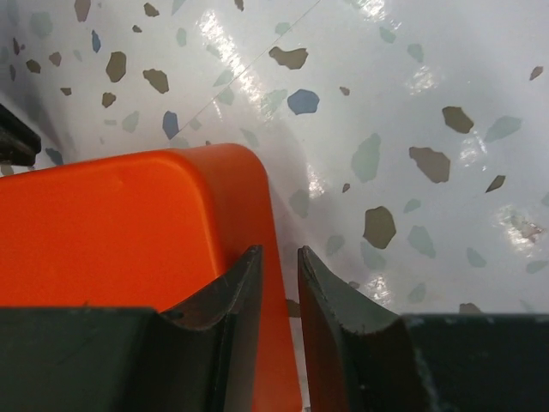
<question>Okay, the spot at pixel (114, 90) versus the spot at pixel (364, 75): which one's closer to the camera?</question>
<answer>The spot at pixel (364, 75)</answer>
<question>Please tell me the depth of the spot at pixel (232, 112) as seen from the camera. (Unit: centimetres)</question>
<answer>~17.8 centimeters</answer>
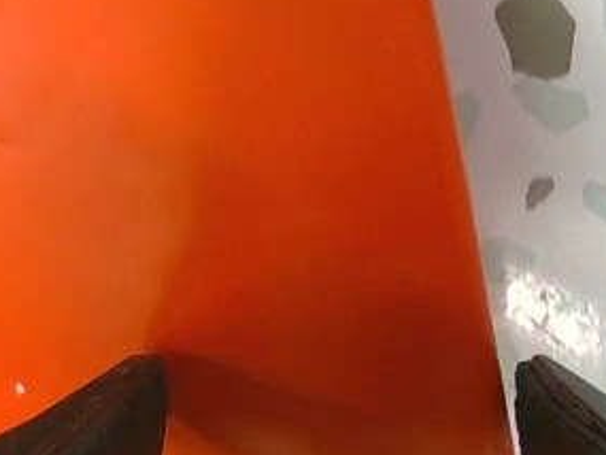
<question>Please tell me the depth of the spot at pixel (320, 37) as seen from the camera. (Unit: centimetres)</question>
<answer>~12.9 centimeters</answer>
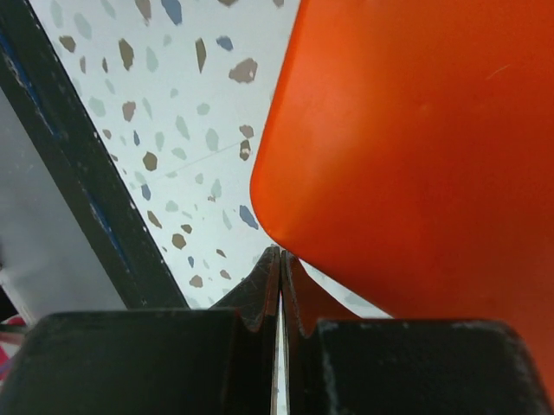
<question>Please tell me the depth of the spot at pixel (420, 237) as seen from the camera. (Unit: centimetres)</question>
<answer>~10.1 centimeters</answer>
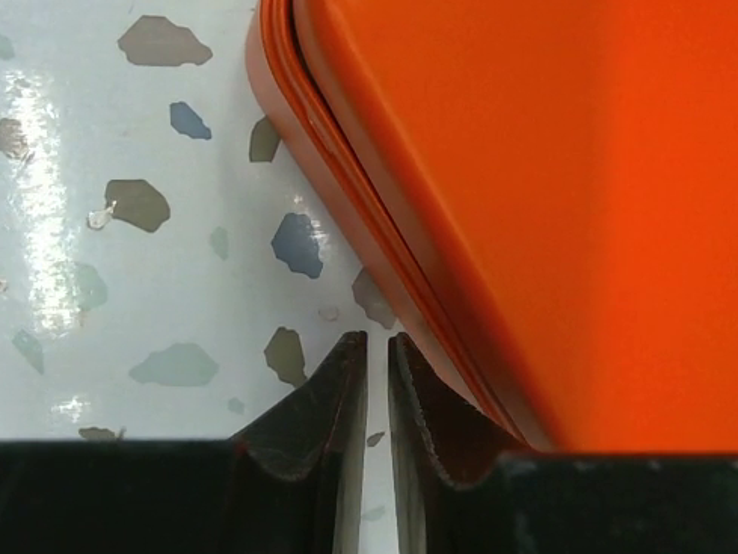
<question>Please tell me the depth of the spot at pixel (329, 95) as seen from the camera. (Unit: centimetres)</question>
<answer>~9.2 centimeters</answer>
